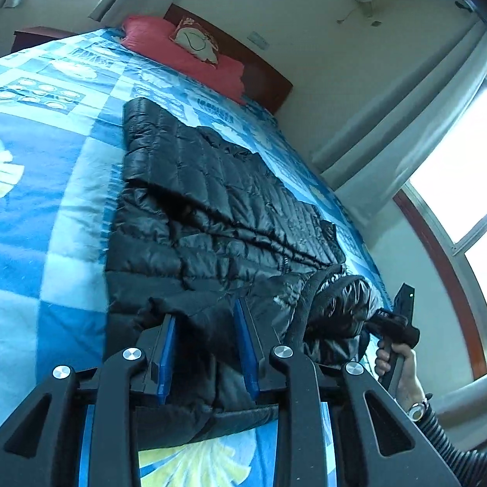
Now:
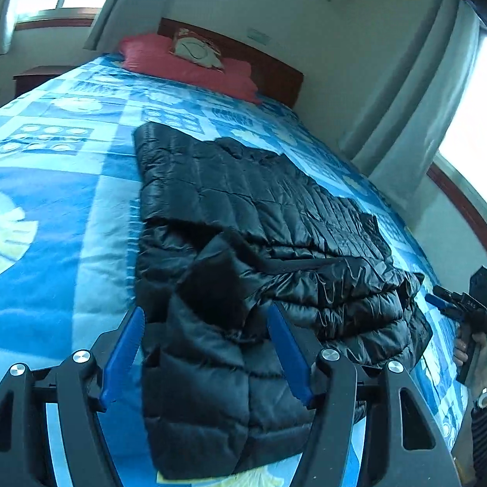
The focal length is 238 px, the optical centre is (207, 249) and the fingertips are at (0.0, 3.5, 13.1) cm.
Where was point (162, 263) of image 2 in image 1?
[137, 221]
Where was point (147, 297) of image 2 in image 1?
[120, 249]
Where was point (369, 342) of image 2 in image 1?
[323, 345]
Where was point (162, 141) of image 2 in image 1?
[151, 116]
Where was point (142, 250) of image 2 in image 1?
[121, 206]
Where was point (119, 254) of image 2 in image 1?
[97, 208]
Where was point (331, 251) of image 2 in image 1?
[289, 244]
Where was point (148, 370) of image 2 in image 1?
[115, 318]
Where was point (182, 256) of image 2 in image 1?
[155, 219]
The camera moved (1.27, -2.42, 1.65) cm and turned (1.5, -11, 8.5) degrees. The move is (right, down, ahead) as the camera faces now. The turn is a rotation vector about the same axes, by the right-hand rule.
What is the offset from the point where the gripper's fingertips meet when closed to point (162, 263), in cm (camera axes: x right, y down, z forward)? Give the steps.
Match in image 1: (137, 221)
Lens distortion: small
Corrected for the turn = (137, 221) rotated by (-1.5, 11, -8.5) degrees = (182, 235)
Shift in y = 235 - 263 = -28 px
Pixels from centre = 235 - 249 = -14 px
Depth = (focal length × move down - pixels from centre × move ahead) / shift = (238 × (-2.42) - (-14) × 1.65) / (-28) = (-575.96 - (-23.1)) / (-28) = -552.86 / (-28) = 19.7 cm
Right of the camera = (x - centre x) × depth / focal length = (162 - 207) × 19.7 / 238 = -3.7 cm
Down from the camera = (y - centre y) × depth / focal length = (263 - 249) × 19.7 / 238 = 1.2 cm
From the fingertips = (right, down, depth) - fingertips = (-3.7, 1.2, 19.7) - (0.0, 3.5, 13.1) = (-3.7, -2.3, 6.6) cm
Between the fingers? no
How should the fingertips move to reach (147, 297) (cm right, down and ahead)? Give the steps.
Match in image 1: (120, 249)
Lens distortion: small
Corrected for the turn = (120, 249) rotated by (-1.5, 11, -8.5) degrees = (170, 264)
Shift in y = 264 - 297 = -33 px
Pixels from centre = 264 - 249 = 15 px
Depth = (focal length × move down - pixels from centre × move ahead) / shift = (238 × (-2.42) - 15 × 1.65) / (-33) = (-575.96 - 24.75) / (-33) = -600.71 / (-33) = 18.2 cm
Right of the camera ≈ -4.7 cm
Down from the camera ≈ 3.8 cm
From the fingertips = (right, down, depth) - fingertips = (-4.7, 3.8, 18.2) - (0.0, 3.5, 13.1) = (-4.7, 0.3, 5.1) cm
Between the fingers? no
